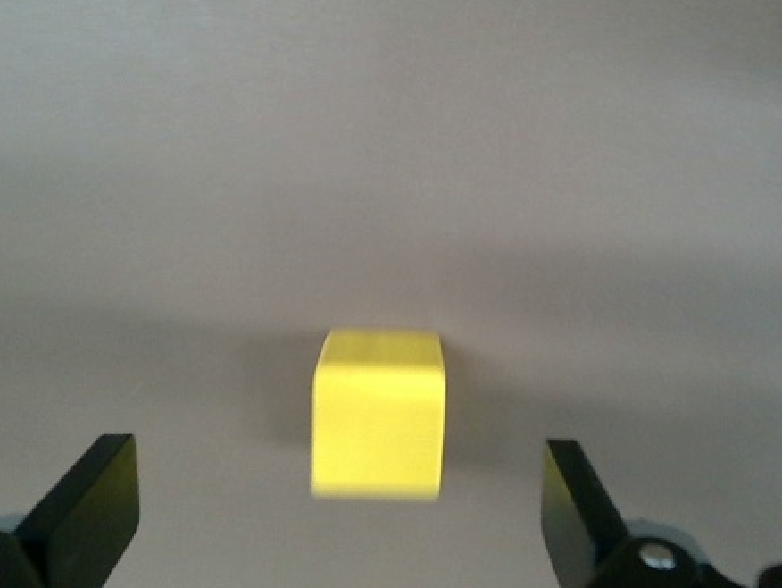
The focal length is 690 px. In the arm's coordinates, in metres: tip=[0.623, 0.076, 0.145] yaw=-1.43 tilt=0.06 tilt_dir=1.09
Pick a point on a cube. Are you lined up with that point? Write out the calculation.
Cube: pixel (381, 413)
Spot straight below the gripper: (380, 316)
Gap right in the image ≈ 0.003 m
Gap up in the image ≈ -0.025 m
Image right, in the arm's axes = (cos(yaw), sin(yaw)) = (cos(-1.43), sin(-1.43)) = (0.140, -0.990)
Image up, in the arm's axes = (-sin(yaw), cos(yaw)) = (0.990, 0.140)
Move = gap right · image right + gap up · image up = 0.003 · (0.140, -0.990) + (-0.025) · (0.990, 0.140) = (-0.024, -0.006) m
Target = tip + move = (0.623, 0.076) + (-0.024, -0.006) = (0.599, 0.070) m
Distance to move = √((-0.024)² + (-0.006)²) = 0.025 m
Lined up (within 0.02 m)? 0.025 ≥ 0.02, so no
